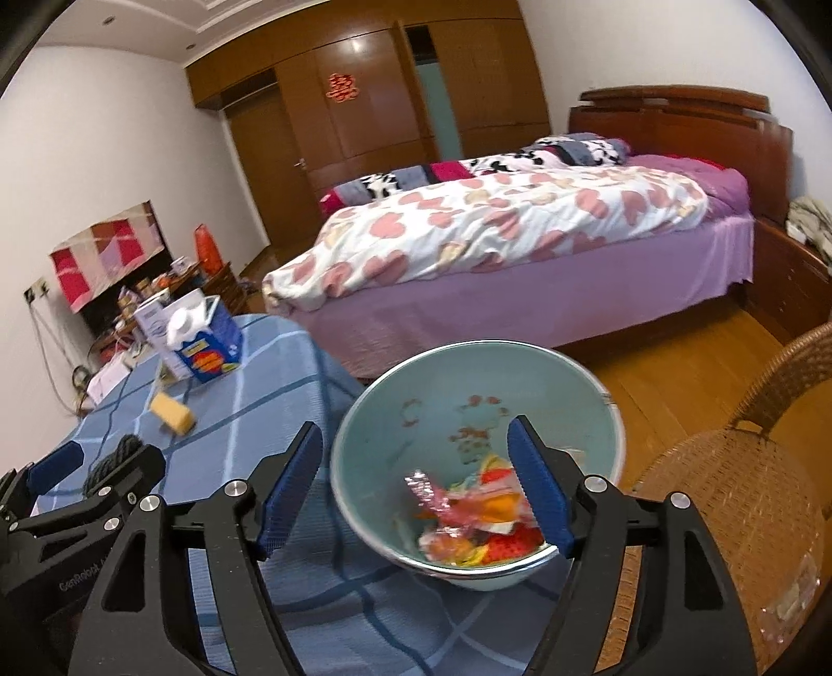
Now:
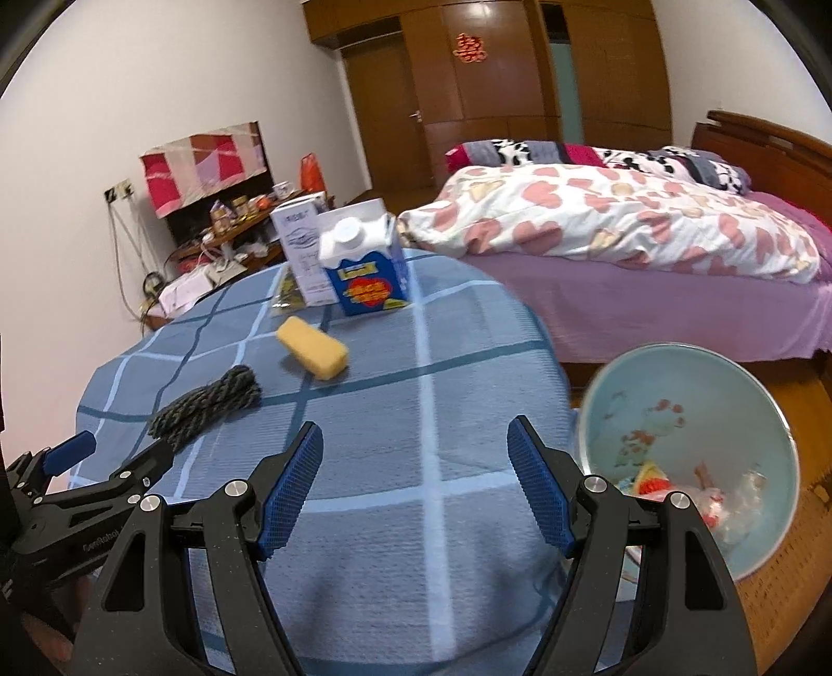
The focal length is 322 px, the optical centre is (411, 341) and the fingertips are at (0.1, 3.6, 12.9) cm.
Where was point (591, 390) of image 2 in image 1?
[354, 407]
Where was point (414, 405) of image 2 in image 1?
[226, 442]
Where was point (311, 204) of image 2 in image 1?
[157, 302]
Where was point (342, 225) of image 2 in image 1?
[176, 315]
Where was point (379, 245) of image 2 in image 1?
[202, 326]
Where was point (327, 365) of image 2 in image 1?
[176, 424]
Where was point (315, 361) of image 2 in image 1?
[171, 423]
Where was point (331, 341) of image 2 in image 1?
[180, 406]
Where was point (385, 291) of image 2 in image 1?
[219, 359]
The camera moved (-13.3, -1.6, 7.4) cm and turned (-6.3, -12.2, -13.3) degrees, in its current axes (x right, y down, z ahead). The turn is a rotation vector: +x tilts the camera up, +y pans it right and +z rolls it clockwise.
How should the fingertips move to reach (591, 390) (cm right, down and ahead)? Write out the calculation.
Match in image 1: (354, 407)
Lens distortion: too large to triangulate
Estimated depth ≈ 21.0 cm
Right of the camera ≈ 13.3 cm
Down from the camera ≈ 3.6 cm
From the fingertips = (right, down, depth) - fingertips = (13.3, 3.6, 21.0) - (0.1, 3.6, 12.9) = (13.2, 0.0, 8.1) cm
Is that point where the fingertips would close? no
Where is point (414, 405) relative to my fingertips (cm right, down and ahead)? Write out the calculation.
Match in image 1: (226, 442)
Lens distortion: too large to triangulate
Estimated depth ≈ 22.4 cm
Right of the camera = (x - centre x) * depth / focal length = (414 - 411) * 22.4 / 322 = 0.2 cm
Down from the camera = (y - centre y) * depth / focal length = (405 - 341) * 22.4 / 322 = 4.5 cm
From the fingertips = (right, down, depth) - fingertips = (0.2, 4.5, 22.4) - (0.1, 3.6, 12.9) = (0.1, 0.9, 9.5) cm
Is that point where the fingertips would close? no
